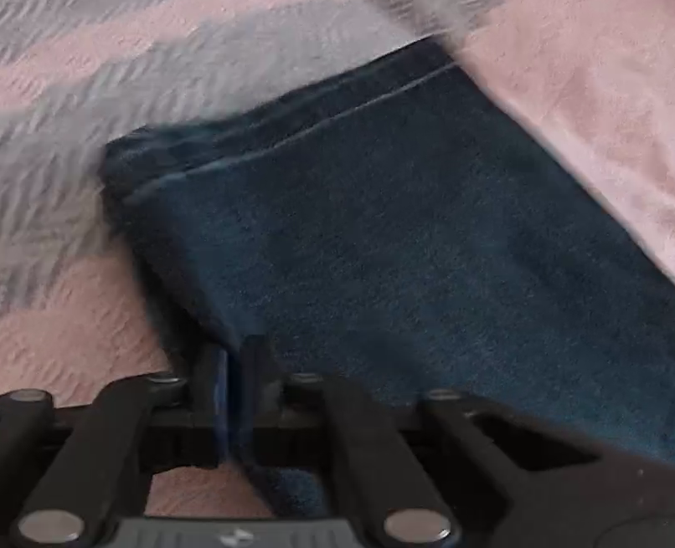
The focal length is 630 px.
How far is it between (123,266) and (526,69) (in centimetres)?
25.2

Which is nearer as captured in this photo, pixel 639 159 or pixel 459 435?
pixel 459 435

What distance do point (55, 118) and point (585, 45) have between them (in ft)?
1.056

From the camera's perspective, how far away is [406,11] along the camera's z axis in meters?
0.316

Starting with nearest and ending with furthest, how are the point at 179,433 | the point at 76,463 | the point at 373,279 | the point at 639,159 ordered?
the point at 76,463, the point at 179,433, the point at 373,279, the point at 639,159

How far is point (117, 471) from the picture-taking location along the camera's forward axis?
71 mm

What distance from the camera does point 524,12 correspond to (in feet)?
1.163

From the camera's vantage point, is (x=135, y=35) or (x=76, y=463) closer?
(x=76, y=463)

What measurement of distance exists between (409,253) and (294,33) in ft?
0.395

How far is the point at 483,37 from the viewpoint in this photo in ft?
1.074

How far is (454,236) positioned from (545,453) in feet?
0.528

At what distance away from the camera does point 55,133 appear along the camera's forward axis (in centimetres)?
20.0

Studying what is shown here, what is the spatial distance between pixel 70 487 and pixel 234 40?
0.229 meters

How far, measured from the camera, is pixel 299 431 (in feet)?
0.325

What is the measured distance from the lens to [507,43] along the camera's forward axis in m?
0.334

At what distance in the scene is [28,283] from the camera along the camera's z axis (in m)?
0.172

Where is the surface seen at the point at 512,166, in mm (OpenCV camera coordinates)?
(79, -46, 269)

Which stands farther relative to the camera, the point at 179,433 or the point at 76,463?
the point at 179,433

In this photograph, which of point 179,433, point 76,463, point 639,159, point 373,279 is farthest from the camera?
point 639,159

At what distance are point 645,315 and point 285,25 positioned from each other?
0.704 ft

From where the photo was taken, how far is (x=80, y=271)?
0.588 ft

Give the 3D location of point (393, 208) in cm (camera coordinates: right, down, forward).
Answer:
(2.1, -2.4, 23.2)

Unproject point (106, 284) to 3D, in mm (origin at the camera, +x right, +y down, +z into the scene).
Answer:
(-69, 4, 180)
